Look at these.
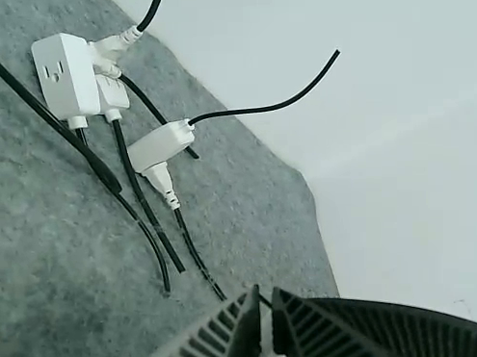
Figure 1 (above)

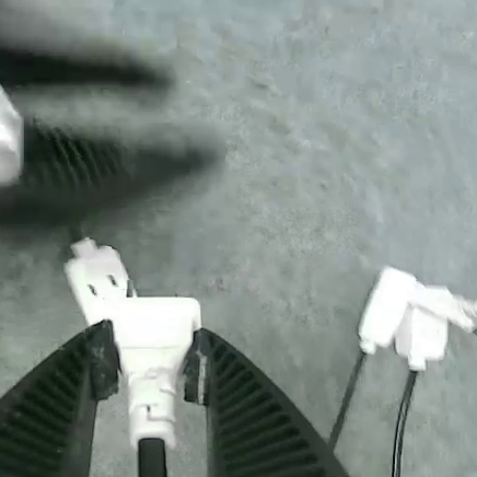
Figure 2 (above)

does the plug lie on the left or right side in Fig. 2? Right
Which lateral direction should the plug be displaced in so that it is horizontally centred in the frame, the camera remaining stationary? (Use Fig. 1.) Right
